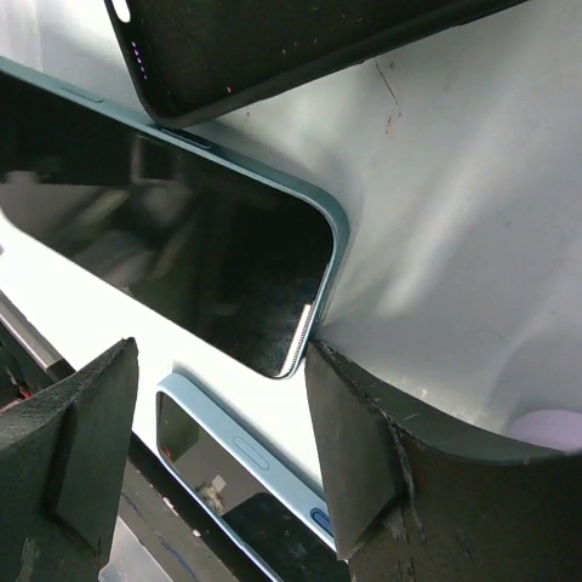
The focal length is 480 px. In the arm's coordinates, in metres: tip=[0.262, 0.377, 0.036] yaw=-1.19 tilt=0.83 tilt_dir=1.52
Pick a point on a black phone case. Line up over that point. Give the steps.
Black phone case: at (205, 60)
Spot straight below the gripper: (248, 330)
Error right in the image ≈ -0.013 m
Error up in the image ≈ 0.080 m
Image right, in the arm's axes = (cos(yaw), sin(yaw)) = (cos(-1.19), sin(-1.19)) = (0.372, -0.928)
Image up, in the arm's axes = (-sin(yaw), cos(yaw)) = (0.928, 0.372)
Move = error right × image right + error up × image up = -0.013 × (0.372, -0.928) + 0.080 × (0.928, 0.372) = (0.069, 0.042) m
Goal = tip + move = (0.262, 0.377) + (0.069, 0.042) = (0.331, 0.419) m
Distance to move = √(0.069² + 0.042²) = 0.081 m
Already lined up (within 0.02 m)? 0.081 ≥ 0.02, so no
